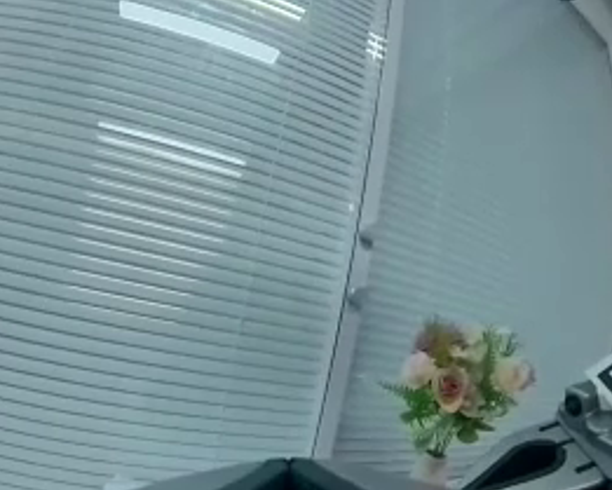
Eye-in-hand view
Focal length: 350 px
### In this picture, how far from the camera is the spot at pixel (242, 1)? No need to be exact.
57 cm

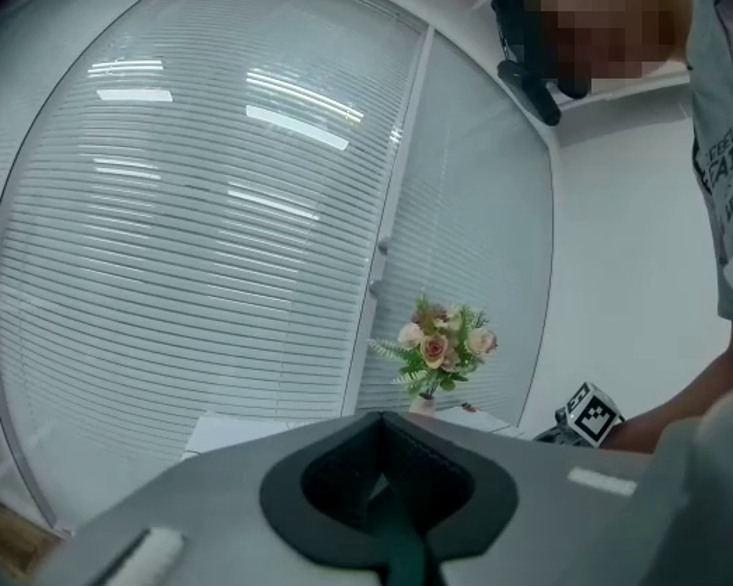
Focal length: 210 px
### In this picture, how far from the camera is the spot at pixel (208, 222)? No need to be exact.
37 cm

